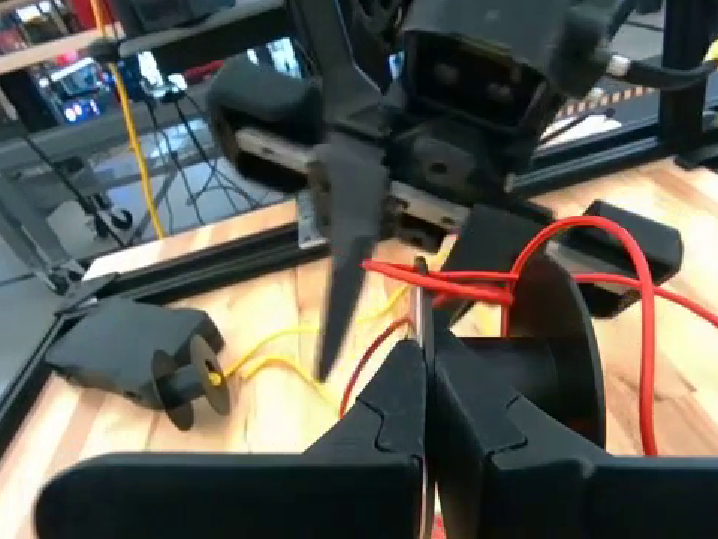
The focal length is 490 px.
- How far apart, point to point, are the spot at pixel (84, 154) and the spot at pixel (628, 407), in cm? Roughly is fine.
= 225
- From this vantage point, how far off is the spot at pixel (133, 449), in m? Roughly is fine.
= 0.39
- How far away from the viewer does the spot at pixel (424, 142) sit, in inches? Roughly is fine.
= 7
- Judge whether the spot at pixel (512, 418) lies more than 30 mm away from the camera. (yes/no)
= yes
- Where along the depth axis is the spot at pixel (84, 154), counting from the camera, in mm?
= 2045
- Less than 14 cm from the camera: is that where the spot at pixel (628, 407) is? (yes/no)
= no
